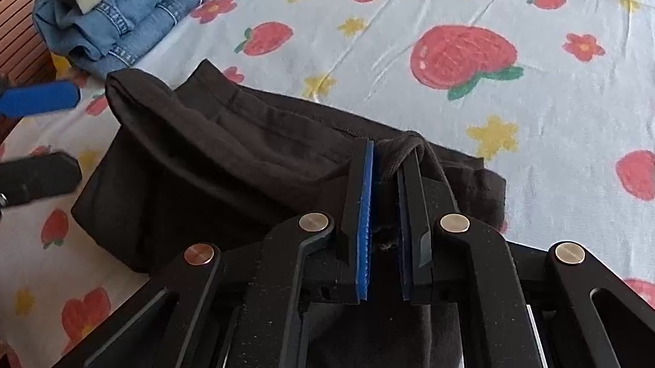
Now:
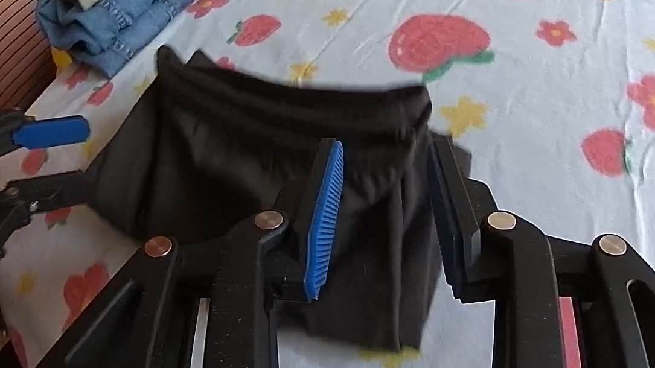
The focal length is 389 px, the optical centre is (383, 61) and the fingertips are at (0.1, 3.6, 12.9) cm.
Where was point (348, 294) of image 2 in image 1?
[375, 341]
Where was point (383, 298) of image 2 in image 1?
[414, 347]
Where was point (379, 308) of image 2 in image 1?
[408, 358]
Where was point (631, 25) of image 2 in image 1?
out of view
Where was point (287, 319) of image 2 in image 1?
out of view
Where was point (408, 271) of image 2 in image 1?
[442, 312]
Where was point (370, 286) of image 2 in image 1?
[400, 335]
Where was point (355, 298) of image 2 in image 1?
[384, 346]
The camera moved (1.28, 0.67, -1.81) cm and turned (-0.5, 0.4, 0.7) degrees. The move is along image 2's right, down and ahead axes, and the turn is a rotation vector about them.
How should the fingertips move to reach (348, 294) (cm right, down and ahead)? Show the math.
Same point in image 1: (375, 341)
Lens distortion: too large to triangulate
Depth by eye ≈ 14.2 cm
Right of the camera ≈ -1.5 cm
Down from the camera ≈ 9.8 cm
Offset = (right, down, depth) − fingertips = (-1.5, 9.8, 14.2) − (0.1, 3.6, 12.9) = (-1.6, 6.2, 1.3) cm
Between the fingers? no
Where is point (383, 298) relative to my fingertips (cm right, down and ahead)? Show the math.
Same point in image 1: (414, 347)
Lens distortion: too large to triangulate
Depth by eye ≈ 13.7 cm
Right of the camera ≈ 0.0 cm
Down from the camera ≈ 9.7 cm
Offset = (right, down, depth) − fingertips = (0.0, 9.7, 13.7) − (0.1, 3.6, 12.9) = (-0.1, 6.1, 0.8) cm
Between the fingers? no
